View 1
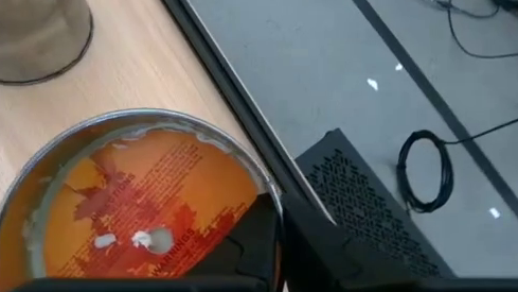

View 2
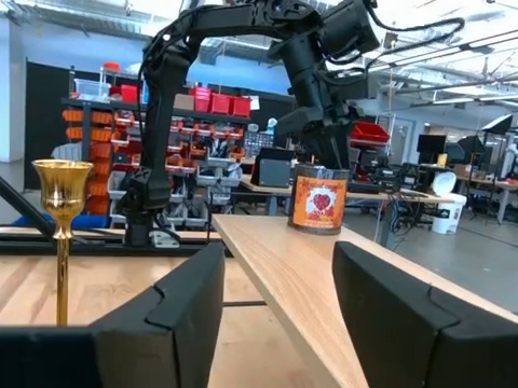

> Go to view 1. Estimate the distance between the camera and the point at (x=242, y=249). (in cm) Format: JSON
{"value_cm": 6.7}
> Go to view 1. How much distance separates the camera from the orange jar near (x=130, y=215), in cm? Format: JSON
{"value_cm": 11.2}
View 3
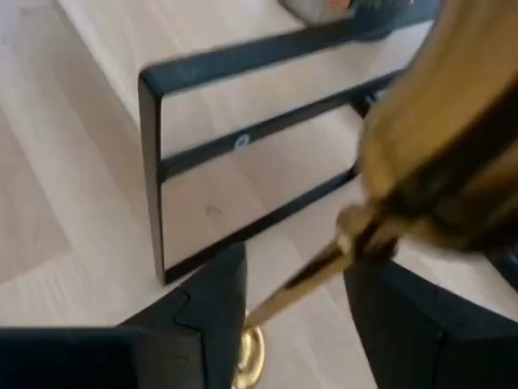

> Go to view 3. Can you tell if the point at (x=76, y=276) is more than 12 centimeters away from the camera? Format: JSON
{"value": true}
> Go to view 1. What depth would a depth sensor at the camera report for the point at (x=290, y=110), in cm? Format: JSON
{"value_cm": 133.9}
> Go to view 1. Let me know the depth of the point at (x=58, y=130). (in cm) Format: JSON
{"value_cm": 17.6}
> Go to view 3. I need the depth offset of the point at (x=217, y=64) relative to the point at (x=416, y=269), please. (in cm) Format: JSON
{"value_cm": -19.3}
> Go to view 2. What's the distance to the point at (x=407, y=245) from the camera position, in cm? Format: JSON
{"value_cm": 387.5}
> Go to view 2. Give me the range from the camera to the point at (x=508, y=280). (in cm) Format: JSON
{"value_cm": 315.2}
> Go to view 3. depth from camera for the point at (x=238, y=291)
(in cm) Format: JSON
{"value_cm": 8.5}
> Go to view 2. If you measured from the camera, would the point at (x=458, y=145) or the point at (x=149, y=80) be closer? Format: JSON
{"value": "point at (x=149, y=80)"}
